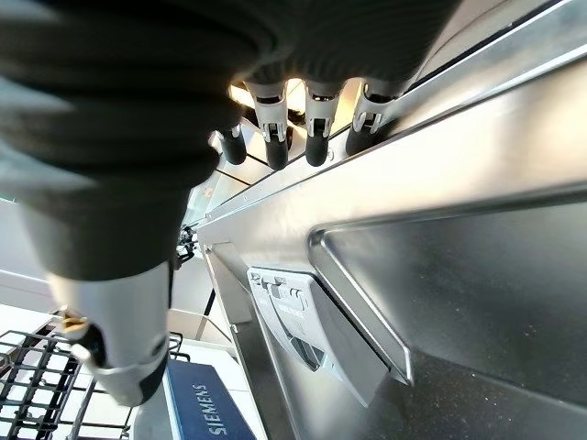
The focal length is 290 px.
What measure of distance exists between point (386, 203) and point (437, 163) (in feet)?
0.098

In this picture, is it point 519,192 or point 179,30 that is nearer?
point 179,30

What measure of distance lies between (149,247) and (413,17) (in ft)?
0.255

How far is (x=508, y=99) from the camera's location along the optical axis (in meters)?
0.089

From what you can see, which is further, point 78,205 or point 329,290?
point 329,290

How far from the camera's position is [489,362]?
157 mm

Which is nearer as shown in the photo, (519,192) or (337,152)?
(519,192)

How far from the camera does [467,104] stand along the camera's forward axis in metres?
0.099

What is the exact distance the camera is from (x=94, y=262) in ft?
0.208

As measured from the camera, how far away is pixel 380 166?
0.438 feet

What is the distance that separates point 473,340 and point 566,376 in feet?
0.126

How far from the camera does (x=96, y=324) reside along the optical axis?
7.4 centimetres

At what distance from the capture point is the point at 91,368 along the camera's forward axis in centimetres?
8.3

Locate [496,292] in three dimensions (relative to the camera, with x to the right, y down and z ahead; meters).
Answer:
(0.105, 0.029, 0.140)

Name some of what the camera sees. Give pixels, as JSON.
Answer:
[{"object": "dishwasher door", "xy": [440, 302]}]

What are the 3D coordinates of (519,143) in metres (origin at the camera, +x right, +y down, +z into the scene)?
(0.075, -0.029, 0.091)

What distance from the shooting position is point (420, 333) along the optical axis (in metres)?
0.184

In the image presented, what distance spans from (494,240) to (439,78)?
0.247ft
